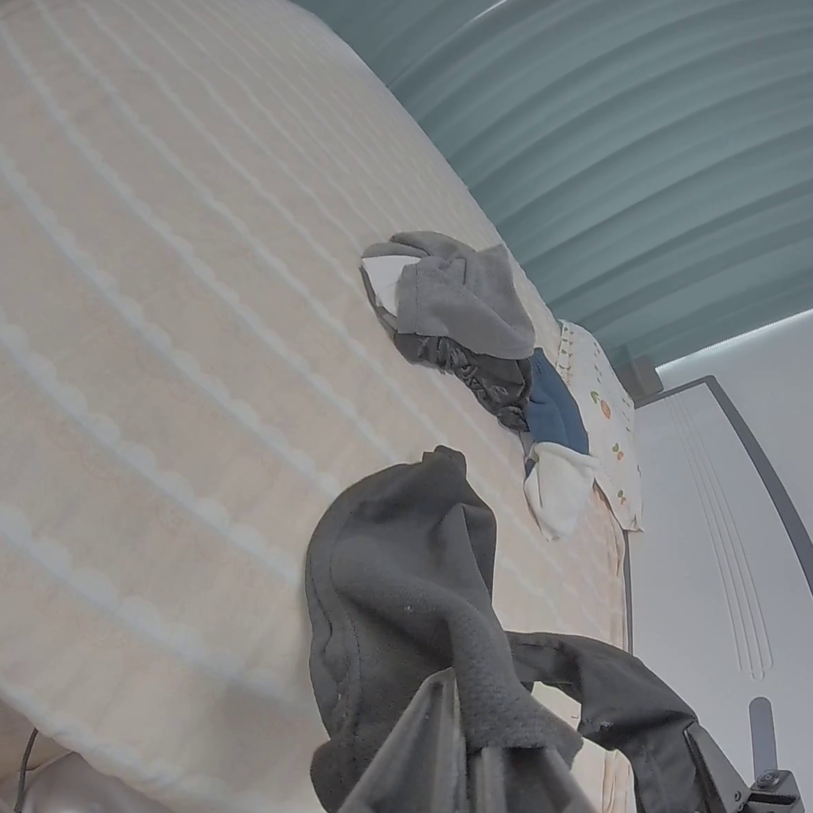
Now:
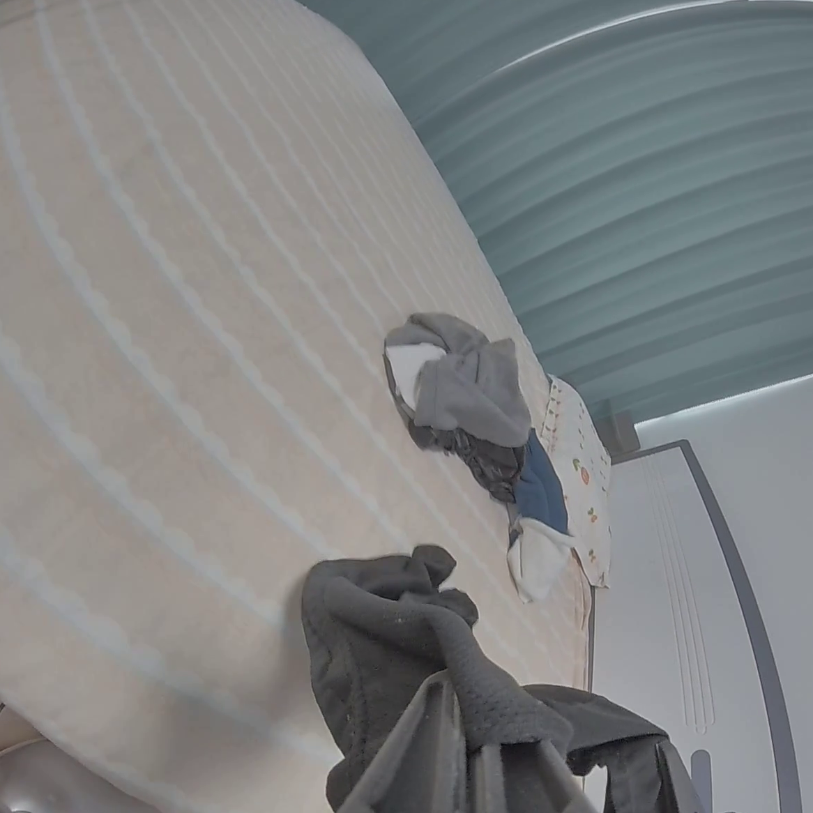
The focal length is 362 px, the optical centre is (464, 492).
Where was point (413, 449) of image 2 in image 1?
[401, 362]
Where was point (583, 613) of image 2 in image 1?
[617, 558]
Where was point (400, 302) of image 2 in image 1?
[378, 224]
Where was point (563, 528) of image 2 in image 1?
[584, 451]
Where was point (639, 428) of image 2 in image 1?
[660, 371]
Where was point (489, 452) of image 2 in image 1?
[491, 369]
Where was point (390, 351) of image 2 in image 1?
[366, 262]
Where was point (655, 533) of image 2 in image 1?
[687, 471]
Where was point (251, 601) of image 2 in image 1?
[189, 499]
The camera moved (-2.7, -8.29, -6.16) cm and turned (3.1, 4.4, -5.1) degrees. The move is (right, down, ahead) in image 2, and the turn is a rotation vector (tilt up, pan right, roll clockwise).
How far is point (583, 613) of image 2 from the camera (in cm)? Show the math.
Match in image 1: (617, 558)
Lens distortion: too large to triangulate
Depth by eye ≈ 91.6 cm
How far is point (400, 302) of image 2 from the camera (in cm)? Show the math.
Match in image 1: (378, 224)
Lens distortion: too large to triangulate
Depth by eye ≈ 53.5 cm
